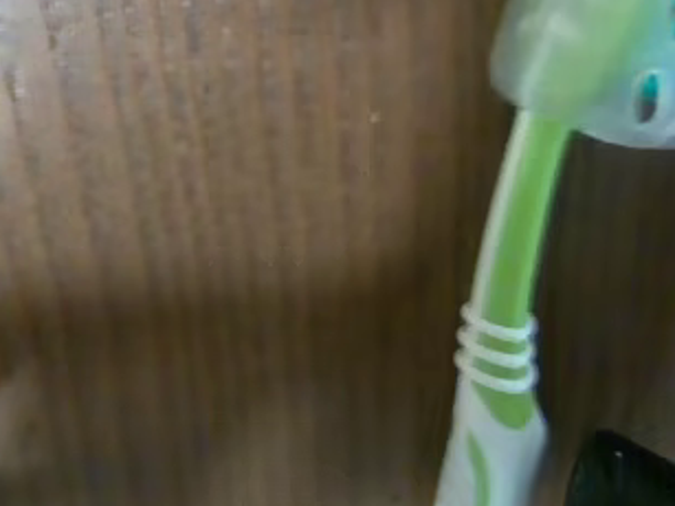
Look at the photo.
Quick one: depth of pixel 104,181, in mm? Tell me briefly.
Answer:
Seen from the camera, pixel 104,181 lies at a depth of 79mm.
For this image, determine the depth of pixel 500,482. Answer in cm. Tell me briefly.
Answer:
The depth of pixel 500,482 is 9.7cm.
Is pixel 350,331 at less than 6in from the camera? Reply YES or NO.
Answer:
YES
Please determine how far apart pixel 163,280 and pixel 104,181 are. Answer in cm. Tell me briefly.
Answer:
A string stretched from pixel 163,280 to pixel 104,181 would measure 1.4cm.
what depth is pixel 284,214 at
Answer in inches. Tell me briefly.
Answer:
The camera sees pixel 284,214 at a depth of 3.4in.
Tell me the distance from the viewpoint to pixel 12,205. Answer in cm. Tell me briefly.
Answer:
Relative to the camera, pixel 12,205 sits at a depth of 7.8cm.
